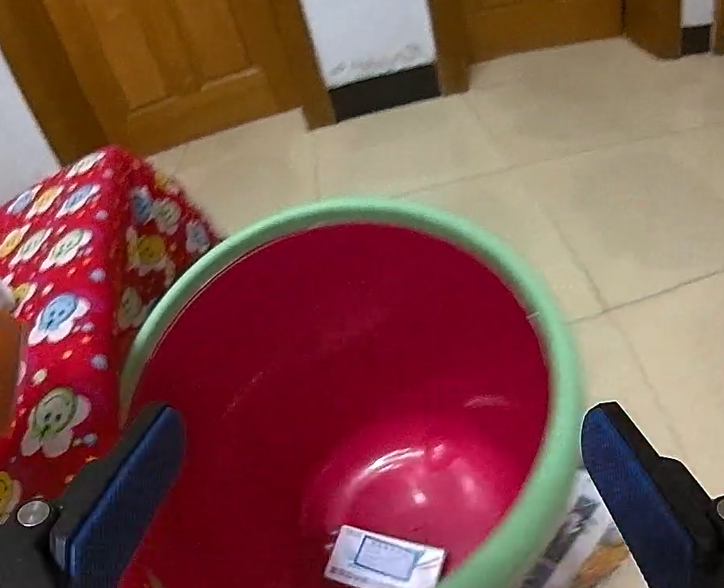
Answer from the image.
camera depth of the spot at (13,14)	43 in
measured distance the spot at (529,500) to the spot at (682,403)	27 in
distance to the tiled floor at (718,241) minus distance to the bin at (550,336)	26 in
farther item, the spot at (384,361) vs the spot at (196,165)	the spot at (196,165)
the spot at (682,403) distance to camera	26 in
camera range to the spot at (268,88)	63 in
